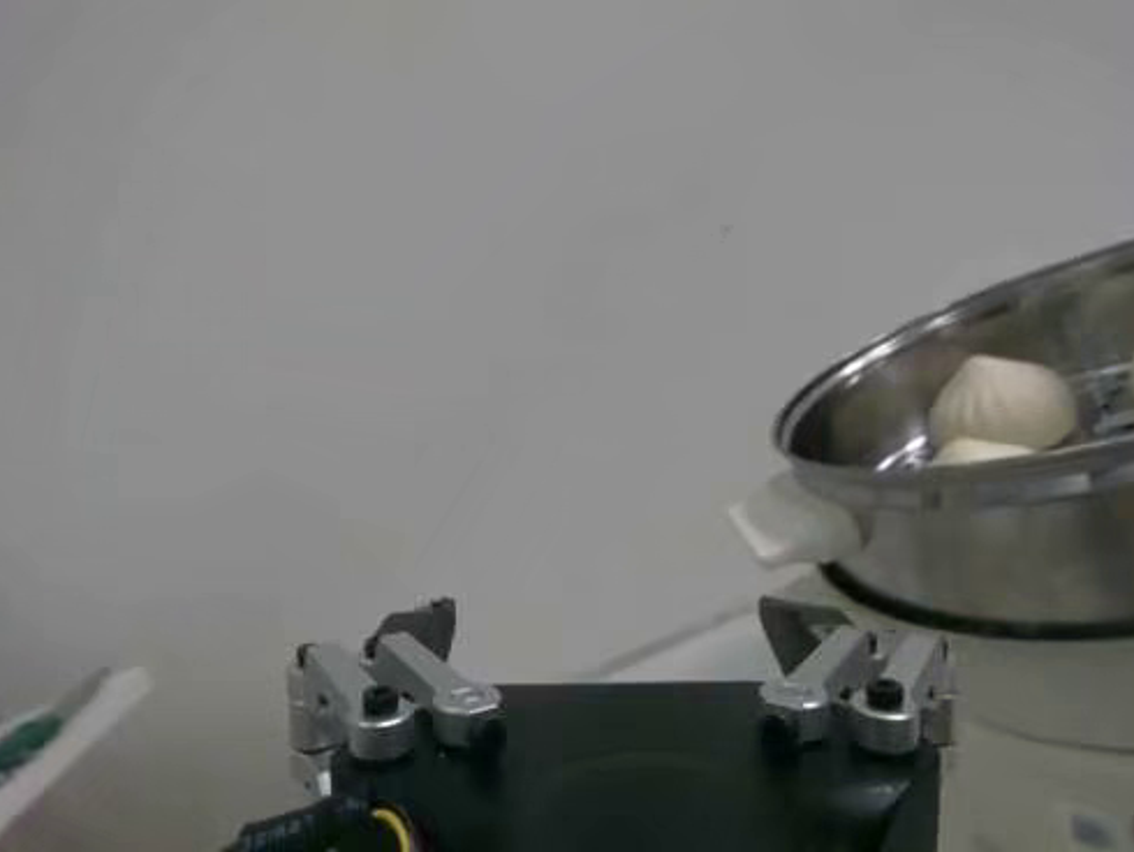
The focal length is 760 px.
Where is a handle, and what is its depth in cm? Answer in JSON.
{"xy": [797, 529], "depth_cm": 34.4}
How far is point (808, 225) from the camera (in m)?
0.644
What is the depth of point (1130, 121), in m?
0.634
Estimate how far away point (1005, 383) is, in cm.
42.3
